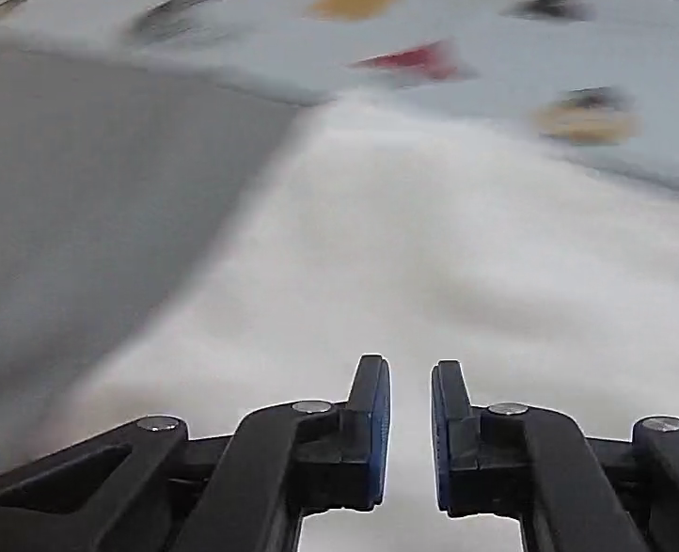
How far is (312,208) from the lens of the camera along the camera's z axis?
375 mm

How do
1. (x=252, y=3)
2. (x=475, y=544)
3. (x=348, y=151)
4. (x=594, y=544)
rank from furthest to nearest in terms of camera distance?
(x=252, y=3) > (x=348, y=151) > (x=475, y=544) > (x=594, y=544)

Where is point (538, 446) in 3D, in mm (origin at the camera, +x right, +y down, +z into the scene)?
(25, 22, 86)

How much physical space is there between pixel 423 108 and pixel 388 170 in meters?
0.087

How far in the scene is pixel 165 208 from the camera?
39.5 cm

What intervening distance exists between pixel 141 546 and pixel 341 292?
0.254 m

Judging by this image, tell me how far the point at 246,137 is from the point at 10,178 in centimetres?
16.4

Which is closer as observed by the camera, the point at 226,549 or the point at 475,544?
the point at 226,549

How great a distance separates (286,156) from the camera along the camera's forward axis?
1.368 ft

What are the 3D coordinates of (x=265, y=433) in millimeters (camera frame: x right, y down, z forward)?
(-10, 21, 93)

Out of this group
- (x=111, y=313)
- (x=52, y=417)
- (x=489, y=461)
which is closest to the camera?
(x=489, y=461)

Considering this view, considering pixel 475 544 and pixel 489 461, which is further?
pixel 475 544

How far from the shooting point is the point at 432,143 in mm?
354

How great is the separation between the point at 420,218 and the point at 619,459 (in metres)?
0.244

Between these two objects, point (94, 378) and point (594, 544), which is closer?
point (594, 544)

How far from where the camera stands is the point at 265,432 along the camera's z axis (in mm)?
93

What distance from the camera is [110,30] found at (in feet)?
1.930

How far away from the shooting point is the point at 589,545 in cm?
6.3

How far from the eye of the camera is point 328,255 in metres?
0.348

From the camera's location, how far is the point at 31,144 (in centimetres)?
46.1

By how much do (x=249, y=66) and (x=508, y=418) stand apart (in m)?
0.456

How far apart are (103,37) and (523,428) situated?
584mm

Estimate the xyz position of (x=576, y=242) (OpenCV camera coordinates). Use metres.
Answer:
(0.107, -0.015, 0.308)
